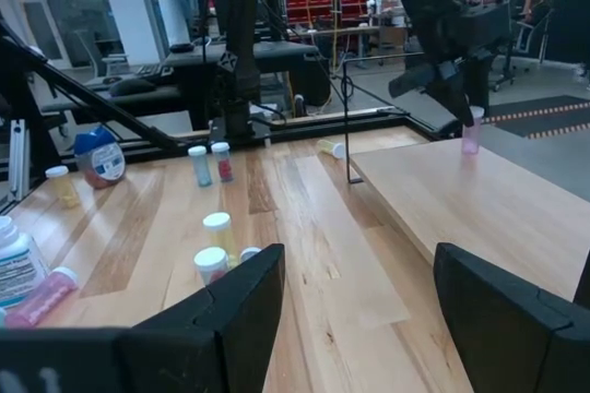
Query: If the two objects switched spots, which would shift left in the camera's view, the pink bottle at pixel [58, 284] or the white cap at pixel [216, 222]?
Result: the white cap
Query: To pan the camera from the pink bottle at pixel [58, 284] toward the white cap at pixel [216, 222], which way should it not turn, left or right?
Result: left
